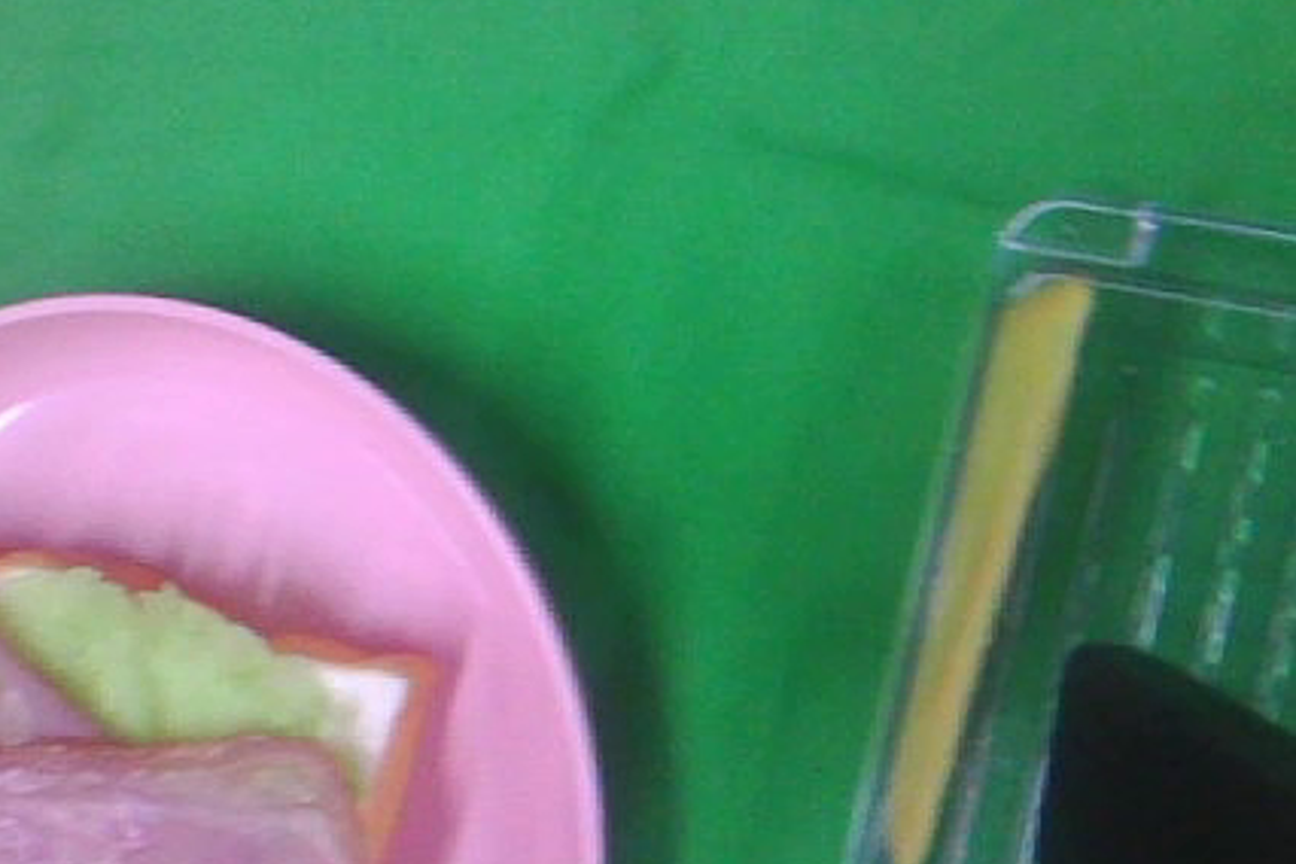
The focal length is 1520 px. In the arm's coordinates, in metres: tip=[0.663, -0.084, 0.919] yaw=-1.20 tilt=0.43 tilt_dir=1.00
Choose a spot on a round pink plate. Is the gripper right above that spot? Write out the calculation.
Round pink plate: at (171, 436)
Where the gripper would land: (651, 531)
Error right in the picture ≈ -0.103 m
Error up in the picture ≈ 0.016 m
Picture right, in the arm's axes = (cos(yaw), sin(yaw)) = (cos(-1.20), sin(-1.20)) = (0.362, -0.932)
Picture up, in the arm's axes = (-sin(yaw), cos(yaw)) = (0.932, 0.362)
Move = error right × picture right + error up × picture up = -0.103 × (0.362, -0.932) + 0.016 × (0.932, 0.362) = (-0.022, 0.102) m
Goal = tip + move = (0.663, -0.084) + (-0.022, 0.102) = (0.641, 0.018) m
Length of the move = √((-0.022)² + 0.102²) = 0.104 m
Lined up (within 0.02 m)? 0.104 ≥ 0.02, so no
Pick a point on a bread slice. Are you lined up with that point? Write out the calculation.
Bread slice: at (381, 689)
Where the gripper would land: (651, 531)
Error right in the picture ≈ -0.049 m
Error up in the picture ≈ -0.029 m
Picture right, in the arm's axes = (cos(yaw), sin(yaw)) = (cos(-1.20), sin(-1.20)) = (0.362, -0.932)
Picture up, in the arm's axes = (-sin(yaw), cos(yaw)) = (0.932, 0.362)
Move = error right × picture right + error up × picture up = -0.049 × (0.362, -0.932) + (-0.029) × (0.932, 0.362) = (-0.045, 0.035) m
Goal = tip + move = (0.663, -0.084) + (-0.045, 0.035) = (0.618, -0.049) m
Length of the move = √((-0.045)² + 0.035²) = 0.057 m
Lined up (within 0.02 m)? 0.057 ≥ 0.02, so no
